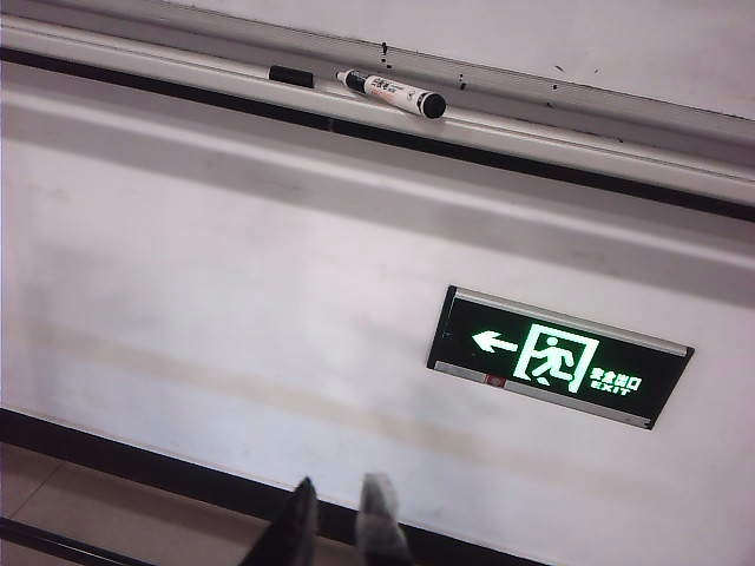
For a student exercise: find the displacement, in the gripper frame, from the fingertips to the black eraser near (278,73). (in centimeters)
left by 8.0; up by 0.1; forward by 37.6
